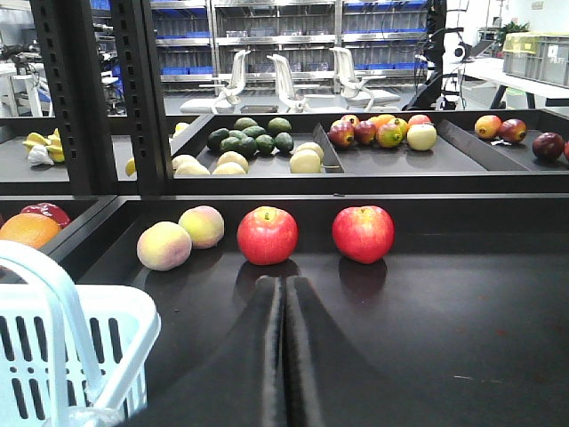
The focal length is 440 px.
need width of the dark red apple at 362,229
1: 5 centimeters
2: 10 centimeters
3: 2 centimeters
2: 10 centimeters
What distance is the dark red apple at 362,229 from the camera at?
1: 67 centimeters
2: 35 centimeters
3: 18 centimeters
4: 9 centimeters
1: 67 centimeters
